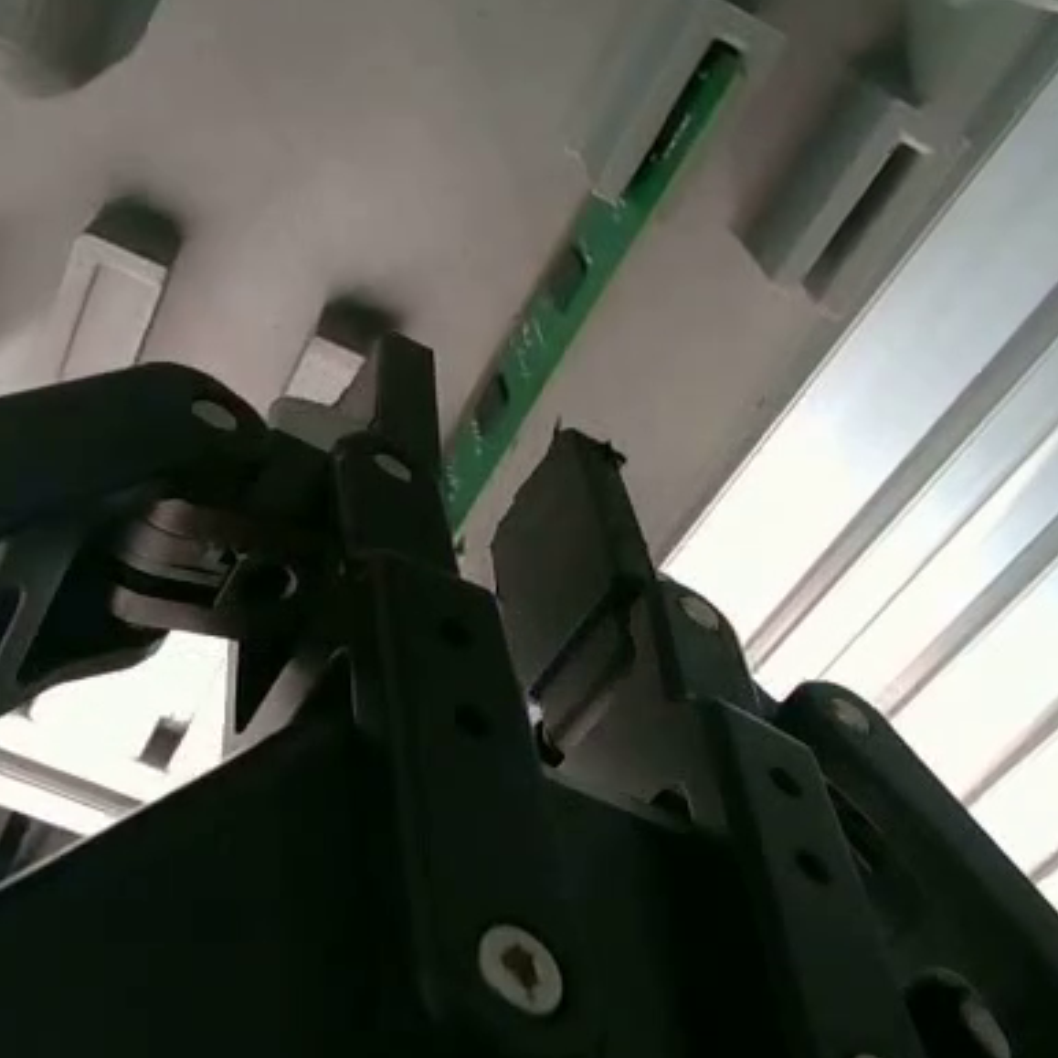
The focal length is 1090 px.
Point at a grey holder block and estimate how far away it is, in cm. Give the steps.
Pixel: (681, 17)
Opposite edges: (599, 196), (726, 0)
Size in pixels = √((726 − 599)² + (196 − 0)²) = 234 px
Real size ≈ 3.6 cm
Depth = focal length × real size / size in pixels = 1090 × 3.6 / 234 = 16.8 cm
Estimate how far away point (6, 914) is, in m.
0.06
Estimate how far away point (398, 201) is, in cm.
20.5
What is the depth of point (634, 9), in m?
0.19
